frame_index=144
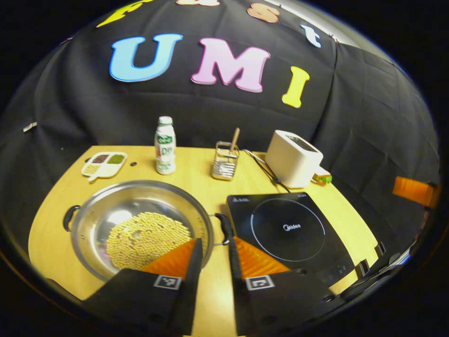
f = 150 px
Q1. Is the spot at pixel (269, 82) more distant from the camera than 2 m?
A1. no

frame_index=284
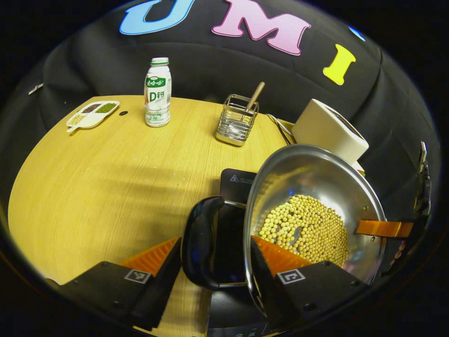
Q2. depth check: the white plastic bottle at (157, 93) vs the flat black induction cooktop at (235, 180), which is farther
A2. white plastic bottle

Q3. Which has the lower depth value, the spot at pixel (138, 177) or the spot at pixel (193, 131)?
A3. spot at pixel (138, 177)

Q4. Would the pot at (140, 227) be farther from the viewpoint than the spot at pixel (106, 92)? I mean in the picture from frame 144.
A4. no

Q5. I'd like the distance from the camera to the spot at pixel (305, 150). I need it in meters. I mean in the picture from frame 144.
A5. 0.436

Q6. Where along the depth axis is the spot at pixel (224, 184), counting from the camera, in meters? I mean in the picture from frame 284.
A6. 0.202

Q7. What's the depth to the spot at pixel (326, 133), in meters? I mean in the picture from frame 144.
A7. 0.754

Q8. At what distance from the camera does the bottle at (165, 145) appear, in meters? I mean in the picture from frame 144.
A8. 0.409

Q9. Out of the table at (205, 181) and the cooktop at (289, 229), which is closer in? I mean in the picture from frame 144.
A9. cooktop

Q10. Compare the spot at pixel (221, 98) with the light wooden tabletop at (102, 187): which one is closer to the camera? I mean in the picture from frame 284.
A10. light wooden tabletop at (102, 187)

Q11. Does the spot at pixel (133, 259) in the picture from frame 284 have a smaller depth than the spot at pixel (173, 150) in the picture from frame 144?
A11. yes

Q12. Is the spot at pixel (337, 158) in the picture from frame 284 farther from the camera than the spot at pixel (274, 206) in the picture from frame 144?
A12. no

